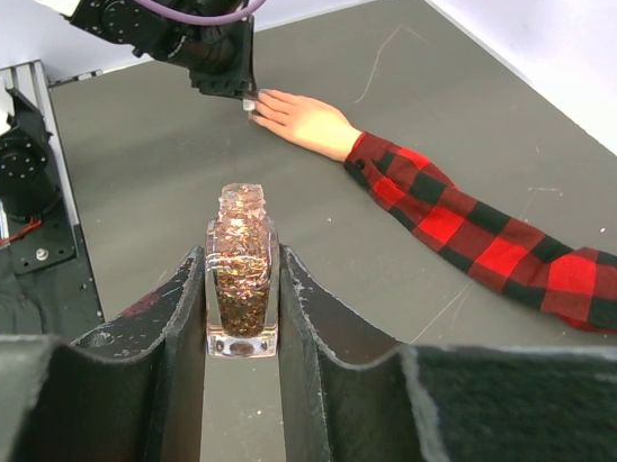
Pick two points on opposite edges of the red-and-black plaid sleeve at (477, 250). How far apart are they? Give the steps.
Physical size ≈ 7.7 cm
Endpoints: (466, 272), (498, 211)
Size in the image = √((498 - 466)² + (272 - 211)²) = 69 px
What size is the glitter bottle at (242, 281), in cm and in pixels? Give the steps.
Physical size ≈ 5.3 cm
Endpoints: (242, 184), (242, 356)
Size in the image = 356 - 184 = 172 px
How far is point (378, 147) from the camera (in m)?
0.549
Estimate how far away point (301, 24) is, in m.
0.800
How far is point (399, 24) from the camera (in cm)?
79.8
